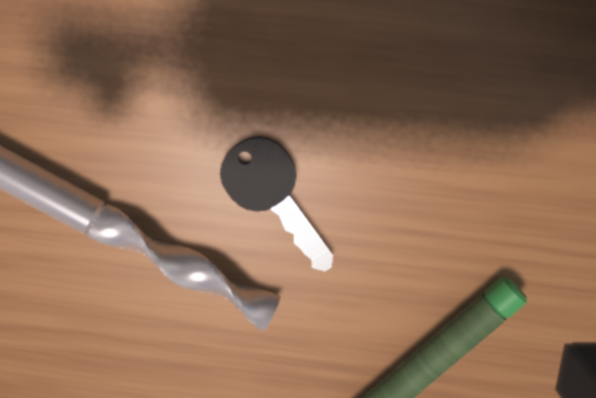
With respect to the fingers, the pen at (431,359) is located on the right.
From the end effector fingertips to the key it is three inches.
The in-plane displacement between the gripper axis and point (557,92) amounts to three inches to the right and one inch up.
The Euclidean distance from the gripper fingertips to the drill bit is four inches.
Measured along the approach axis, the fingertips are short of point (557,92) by three inches.
